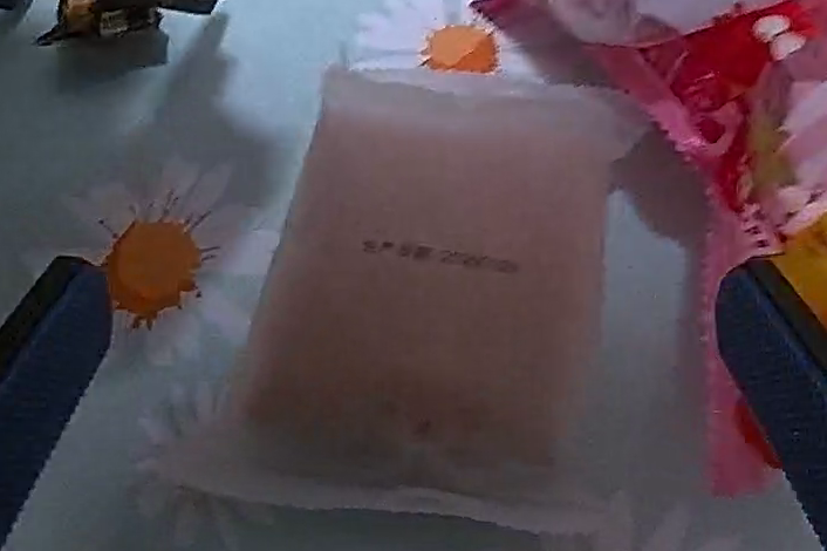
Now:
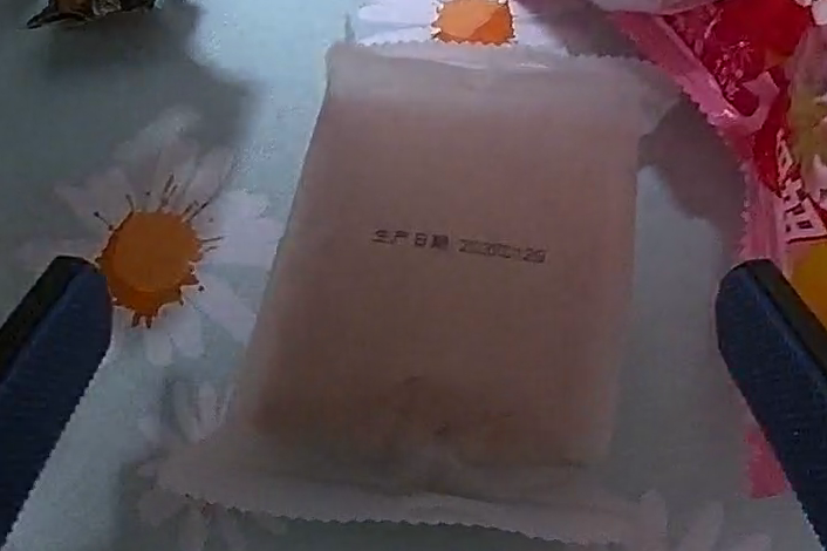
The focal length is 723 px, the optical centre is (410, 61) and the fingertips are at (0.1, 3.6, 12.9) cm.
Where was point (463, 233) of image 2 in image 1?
[445, 245]
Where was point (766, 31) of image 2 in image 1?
[731, 63]
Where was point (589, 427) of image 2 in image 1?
[563, 428]
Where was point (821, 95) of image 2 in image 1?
[780, 124]
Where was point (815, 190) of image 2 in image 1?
[778, 212]
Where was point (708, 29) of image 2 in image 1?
[678, 61]
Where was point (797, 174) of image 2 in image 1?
[755, 197]
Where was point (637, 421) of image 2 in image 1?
[606, 426]
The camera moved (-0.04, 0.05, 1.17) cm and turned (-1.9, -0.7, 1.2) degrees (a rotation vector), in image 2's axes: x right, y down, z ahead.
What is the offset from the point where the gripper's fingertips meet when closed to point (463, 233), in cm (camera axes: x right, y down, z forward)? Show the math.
Same point in image 1: (445, 245)
Lens distortion: too large to triangulate
Depth ≈ 14.7 cm
Right of the camera = (x - centre x) * depth / focal length = (463 - 410) * 14.7 / 723 = 1.1 cm
Down from the camera = (y - centre y) * depth / focal length = (233 - 61) * 14.7 / 723 = 3.5 cm
Offset = (right, down, depth) - fingertips = (1.1, 3.5, 14.7) - (0.1, 3.6, 12.9) = (1.0, -0.1, 1.8) cm
If I closed now, would that point be between the fingertips? no
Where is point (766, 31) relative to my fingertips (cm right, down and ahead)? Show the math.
Same point in image 1: (731, 63)
Lens distortion: too large to triangulate
Depth ≈ 12.9 cm
Right of the camera ≈ 7.0 cm
Down from the camera ≈ -0.6 cm
Offset = (right, down, depth) - fingertips = (7.0, -0.6, 12.9) - (0.1, 3.6, 12.9) = (6.9, -4.2, 0.0) cm
If I closed now, would that point be between the fingertips? no
